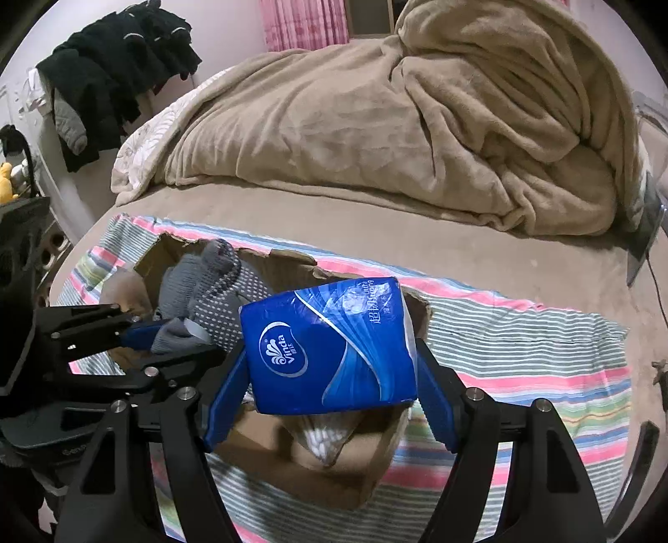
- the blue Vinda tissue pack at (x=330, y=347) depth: 10.2 cm
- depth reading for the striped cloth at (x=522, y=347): 17.5 cm
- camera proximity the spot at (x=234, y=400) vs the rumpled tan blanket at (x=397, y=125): The spot at (x=234, y=400)
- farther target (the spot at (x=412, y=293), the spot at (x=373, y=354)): The spot at (x=412, y=293)
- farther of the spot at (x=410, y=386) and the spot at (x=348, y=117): The spot at (x=348, y=117)
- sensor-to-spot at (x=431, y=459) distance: 12.5 cm
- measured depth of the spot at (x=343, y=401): 9.9 cm
